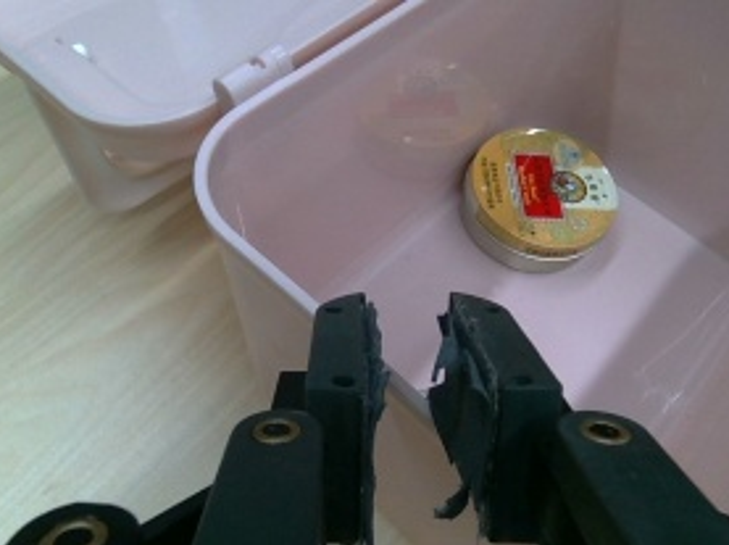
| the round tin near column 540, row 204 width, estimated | 71 mm |
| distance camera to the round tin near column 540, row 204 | 260 mm |
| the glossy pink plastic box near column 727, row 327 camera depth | 266 mm |
